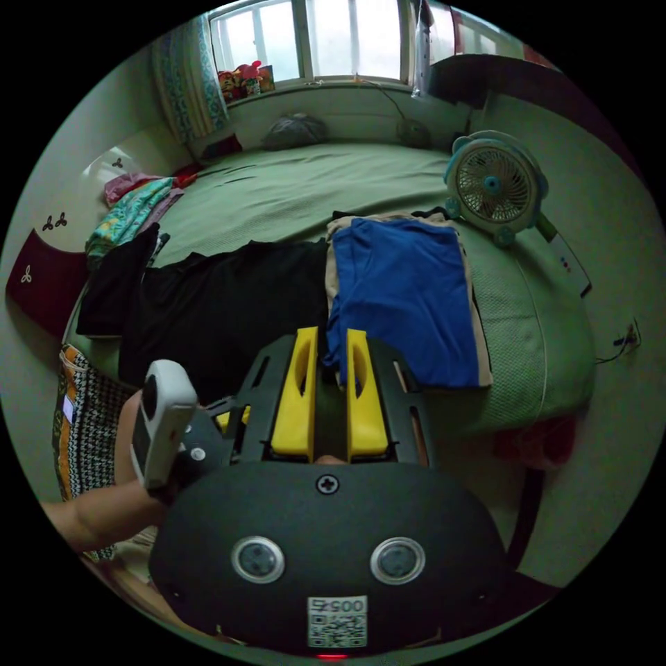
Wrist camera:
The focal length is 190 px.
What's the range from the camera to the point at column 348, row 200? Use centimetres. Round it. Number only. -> 54
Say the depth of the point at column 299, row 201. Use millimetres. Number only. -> 562
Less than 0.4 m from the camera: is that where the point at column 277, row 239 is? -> No.
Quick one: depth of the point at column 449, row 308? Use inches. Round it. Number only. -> 13
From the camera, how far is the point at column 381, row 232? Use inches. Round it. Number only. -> 15
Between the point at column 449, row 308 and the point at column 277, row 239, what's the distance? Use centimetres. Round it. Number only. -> 46
